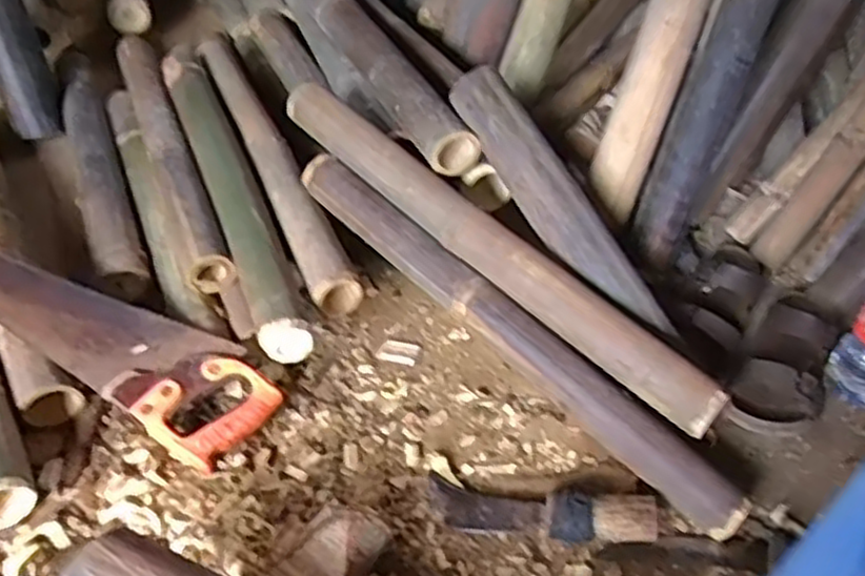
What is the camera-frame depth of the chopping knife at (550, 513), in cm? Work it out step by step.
Opposite edges: (430, 500), (659, 525)
Real size across the line of sight ≈ 23.8 cm
Size in pixels = √((659 − 430)² + (525 − 500)²) = 230 px
Focal length ≈ 760 px
Distance = focal length × real size / size in pixels = 760 × 23.8 / 230 = 78.6 cm
